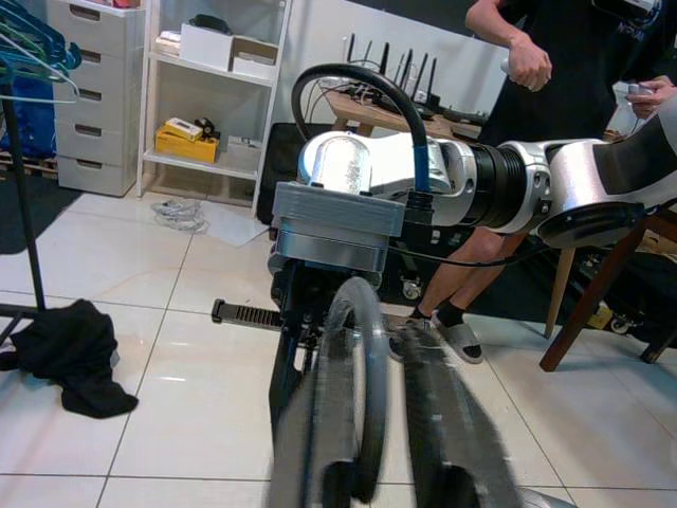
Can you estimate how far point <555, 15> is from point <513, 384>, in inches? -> 43.0 inches
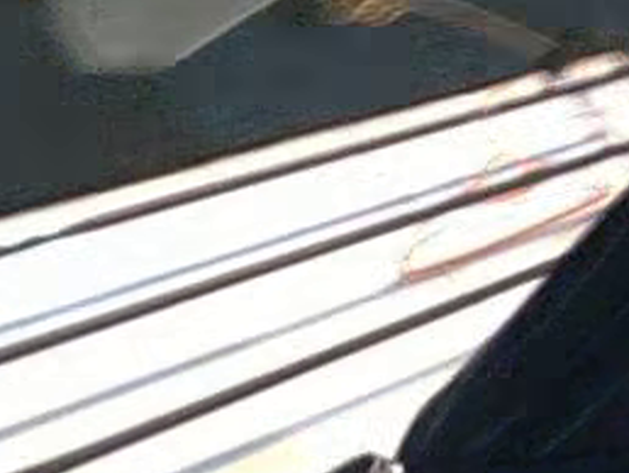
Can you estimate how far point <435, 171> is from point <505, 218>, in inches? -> 3.8 inches
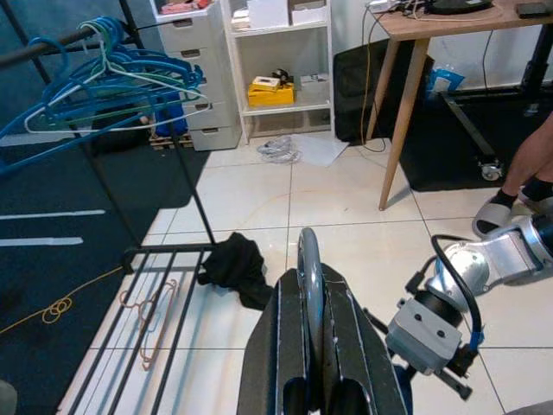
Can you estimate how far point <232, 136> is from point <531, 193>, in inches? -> 57.5 inches
